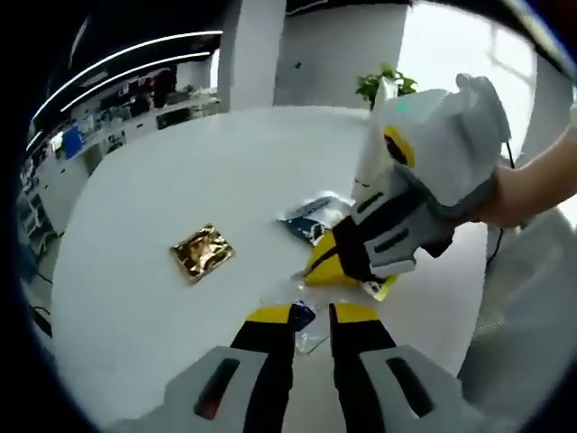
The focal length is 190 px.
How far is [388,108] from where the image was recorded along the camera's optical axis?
8.6 cm

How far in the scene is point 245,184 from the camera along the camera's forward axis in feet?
0.962

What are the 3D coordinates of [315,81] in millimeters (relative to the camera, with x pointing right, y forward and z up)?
(130, 2338, 2147)

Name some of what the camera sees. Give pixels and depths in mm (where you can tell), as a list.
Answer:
- white container (374, 135): 212 mm
- blue label (302, 317): 148 mm
- potted plant (373, 87)
- gold sachet (203, 253): 185 mm
- round white table (162, 180): 290 mm

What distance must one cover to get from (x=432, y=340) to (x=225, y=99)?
290.3 cm

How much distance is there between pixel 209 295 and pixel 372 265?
144mm

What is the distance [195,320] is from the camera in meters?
0.129

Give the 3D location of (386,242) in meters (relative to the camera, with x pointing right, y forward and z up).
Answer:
(0.055, 0.125, -0.014)

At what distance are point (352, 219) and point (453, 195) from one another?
0.300 ft

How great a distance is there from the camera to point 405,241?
0.115 m

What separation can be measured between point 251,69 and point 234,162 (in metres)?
2.523

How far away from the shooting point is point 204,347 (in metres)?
0.113

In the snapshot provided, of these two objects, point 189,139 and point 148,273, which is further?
point 189,139

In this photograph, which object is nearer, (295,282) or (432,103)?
(432,103)

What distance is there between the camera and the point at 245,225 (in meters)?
0.224

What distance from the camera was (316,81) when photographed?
2332 millimetres

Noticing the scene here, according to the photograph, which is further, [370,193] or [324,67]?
[324,67]

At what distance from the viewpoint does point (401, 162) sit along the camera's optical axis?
0.096m
